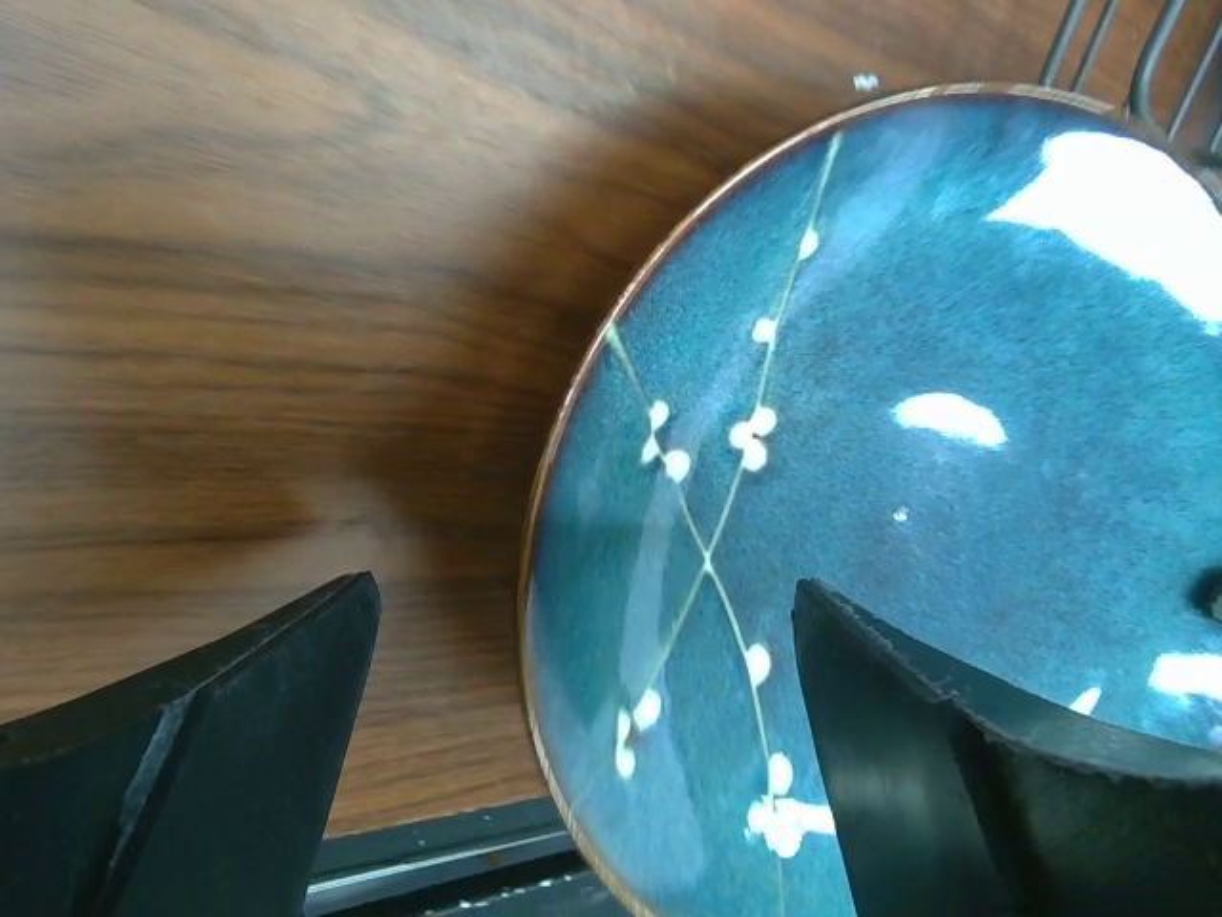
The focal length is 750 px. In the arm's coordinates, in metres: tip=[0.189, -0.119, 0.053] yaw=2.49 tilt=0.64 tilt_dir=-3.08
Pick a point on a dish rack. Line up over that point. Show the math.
Dish rack: at (1186, 113)
Going straight down, the gripper lands at: (496, 493)
Gap right in the image ≈ 0.269 m
Gap up in the image ≈ 0.088 m
Image right, in the arm's axes = (cos(yaw), sin(yaw)) = (cos(2.49), sin(2.49)) = (-0.795, 0.606)
Image up, in the arm's axes = (-sin(yaw), cos(yaw)) = (-0.606, -0.795)
Move = gap right × image right + gap up × image up = 0.269 × (-0.795, 0.606) + 0.088 × (-0.606, -0.795) = (-0.267, 0.093) m
Goal = tip + move = (0.189, -0.119) + (-0.267, 0.093) = (-0.078, -0.026) m
Length of the move = √((-0.267)² + 0.093²) = 0.283 m
Lined up to begin with (within 0.02 m)? 0.283 ≥ 0.02, so no
